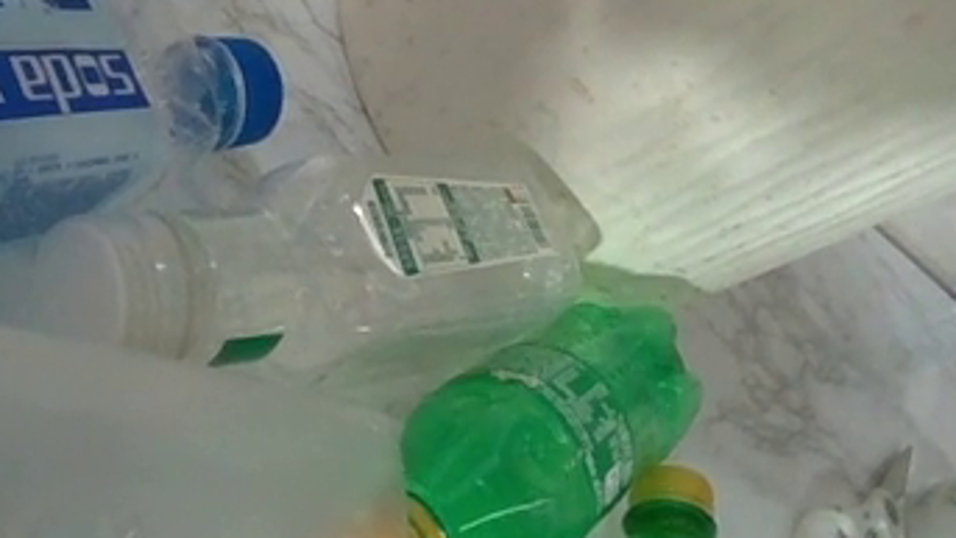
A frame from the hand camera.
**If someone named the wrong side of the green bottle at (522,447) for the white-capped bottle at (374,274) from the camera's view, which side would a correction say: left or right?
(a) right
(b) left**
(b)

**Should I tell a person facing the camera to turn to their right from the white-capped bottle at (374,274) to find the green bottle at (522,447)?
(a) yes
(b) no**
(b)

